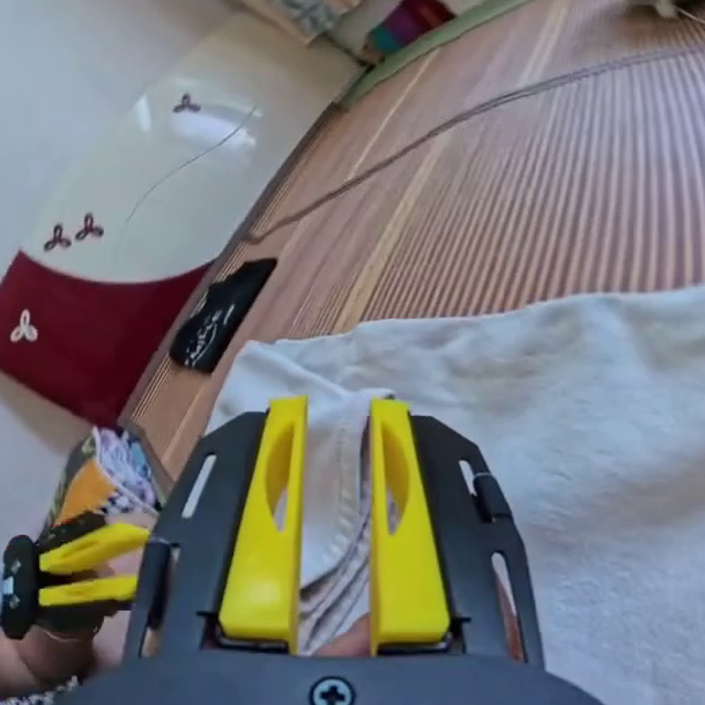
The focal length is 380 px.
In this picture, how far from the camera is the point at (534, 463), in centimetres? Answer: 24 cm
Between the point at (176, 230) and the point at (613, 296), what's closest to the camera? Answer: the point at (613, 296)
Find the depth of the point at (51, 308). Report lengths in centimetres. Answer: 132 cm
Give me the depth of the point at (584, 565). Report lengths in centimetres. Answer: 18 cm
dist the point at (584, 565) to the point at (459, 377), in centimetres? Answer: 20 cm
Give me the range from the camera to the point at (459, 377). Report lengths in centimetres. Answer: 34 cm
